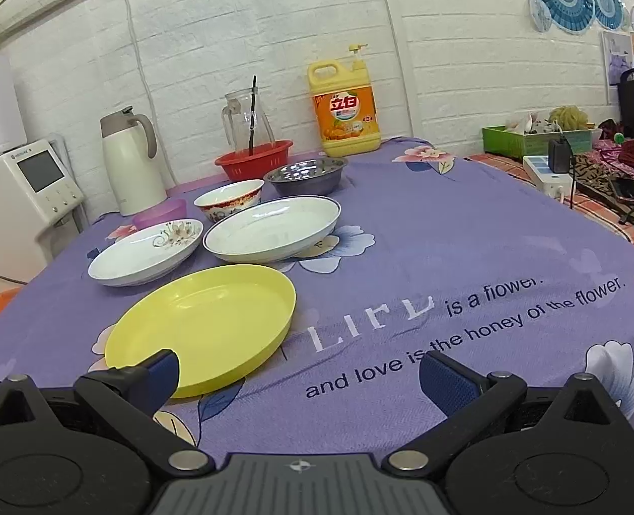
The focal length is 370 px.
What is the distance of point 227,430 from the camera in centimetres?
21.7

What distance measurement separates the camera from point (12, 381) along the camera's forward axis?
67 mm

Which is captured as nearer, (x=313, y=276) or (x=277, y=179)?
(x=313, y=276)

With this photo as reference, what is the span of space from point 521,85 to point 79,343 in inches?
49.02

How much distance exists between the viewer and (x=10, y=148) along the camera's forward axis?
68.6cm

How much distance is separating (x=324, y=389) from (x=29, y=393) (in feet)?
0.646

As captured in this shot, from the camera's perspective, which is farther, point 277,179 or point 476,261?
point 277,179

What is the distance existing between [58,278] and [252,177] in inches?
18.04

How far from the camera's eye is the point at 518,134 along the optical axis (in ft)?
2.733

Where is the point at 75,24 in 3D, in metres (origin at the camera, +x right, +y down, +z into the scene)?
(-0.658, -0.649, 0.726)

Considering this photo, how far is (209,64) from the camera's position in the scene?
2.779 feet

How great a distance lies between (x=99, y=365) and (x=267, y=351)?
0.180 metres

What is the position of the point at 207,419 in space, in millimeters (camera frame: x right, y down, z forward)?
(-73, 108, 228)

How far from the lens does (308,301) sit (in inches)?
13.27

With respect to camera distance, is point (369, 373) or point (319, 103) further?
point (319, 103)

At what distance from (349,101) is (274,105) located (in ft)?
0.691

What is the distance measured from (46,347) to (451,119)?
106.6cm

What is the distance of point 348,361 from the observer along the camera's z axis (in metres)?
0.258

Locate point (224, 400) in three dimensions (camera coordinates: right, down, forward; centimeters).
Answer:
(-6.3, 9.9, 24.1)

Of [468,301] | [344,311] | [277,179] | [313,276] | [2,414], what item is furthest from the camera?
[277,179]

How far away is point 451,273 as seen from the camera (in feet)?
1.072

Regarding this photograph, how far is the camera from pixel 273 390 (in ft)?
0.803

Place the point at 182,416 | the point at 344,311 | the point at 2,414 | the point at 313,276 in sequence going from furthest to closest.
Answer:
the point at 313,276, the point at 344,311, the point at 182,416, the point at 2,414
